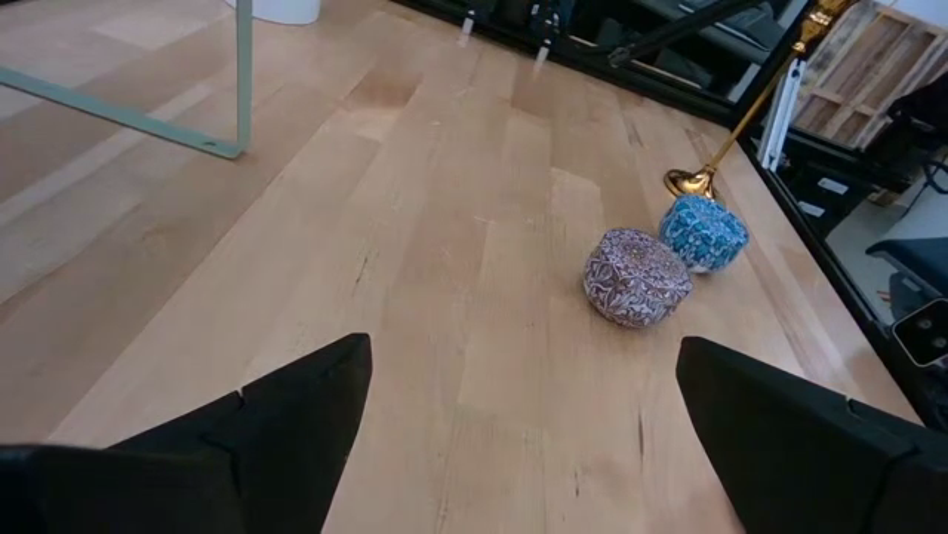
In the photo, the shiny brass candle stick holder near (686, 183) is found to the right of the gripper.
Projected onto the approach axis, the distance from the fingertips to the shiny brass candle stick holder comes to 40cm.
